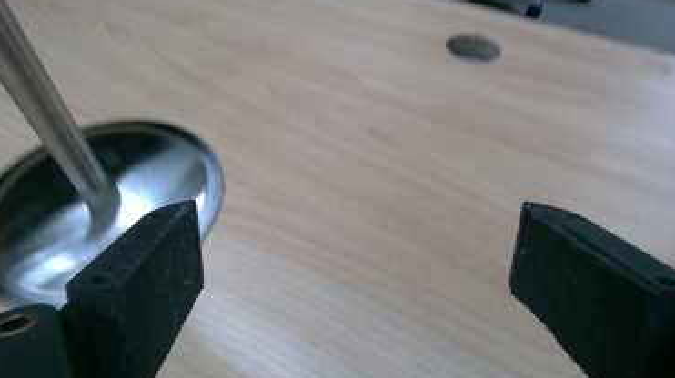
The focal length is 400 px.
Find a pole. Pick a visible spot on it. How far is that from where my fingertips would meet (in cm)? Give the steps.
Where the fingertips would meet: pixel (352, 219), depth ≈ 11.2 cm
Pole: pixel (24, 88), depth ≈ 17.7 cm
Ahead = object depth − fingertip depth = 17.7 − 11.2 = 6.5 cm
Right of the fingertips ≈ -14.3 cm
Down from the fingertips ≈ -5.5 cm
Total distance = √(ahead² + right² + down²) = √(6.5² + (-14.3)² + (-5.5)²) = 16.6 cm
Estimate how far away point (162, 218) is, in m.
0.086
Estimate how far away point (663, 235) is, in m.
0.230
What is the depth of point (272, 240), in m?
0.224
